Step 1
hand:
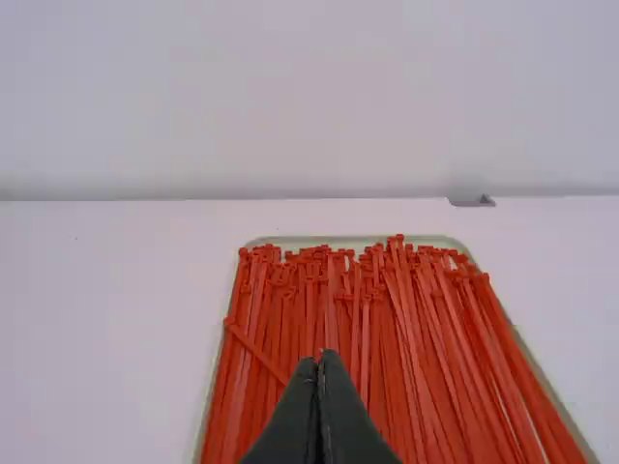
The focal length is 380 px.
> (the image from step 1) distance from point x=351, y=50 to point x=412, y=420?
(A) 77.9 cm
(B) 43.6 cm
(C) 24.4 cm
B
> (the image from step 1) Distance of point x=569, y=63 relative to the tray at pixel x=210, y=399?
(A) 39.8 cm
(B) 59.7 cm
B
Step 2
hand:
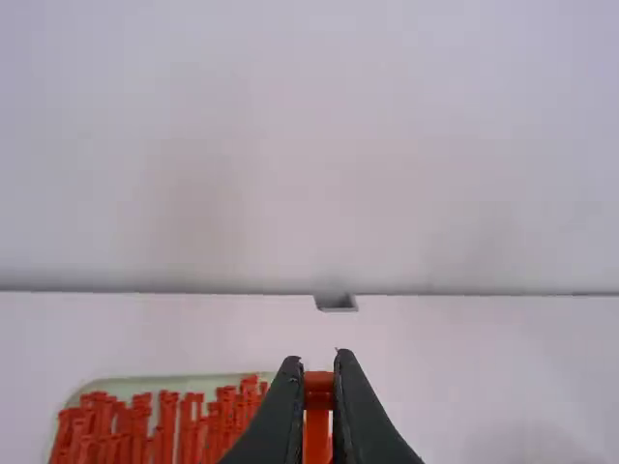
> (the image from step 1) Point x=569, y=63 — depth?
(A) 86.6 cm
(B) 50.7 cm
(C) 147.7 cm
B
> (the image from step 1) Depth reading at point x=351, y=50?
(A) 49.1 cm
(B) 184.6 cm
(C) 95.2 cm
A
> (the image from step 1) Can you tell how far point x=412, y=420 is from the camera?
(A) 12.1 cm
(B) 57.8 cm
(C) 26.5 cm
C
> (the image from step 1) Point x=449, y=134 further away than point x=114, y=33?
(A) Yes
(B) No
A
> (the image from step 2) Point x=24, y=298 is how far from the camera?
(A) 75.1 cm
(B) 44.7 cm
B
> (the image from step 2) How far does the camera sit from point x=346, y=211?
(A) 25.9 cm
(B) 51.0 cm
B
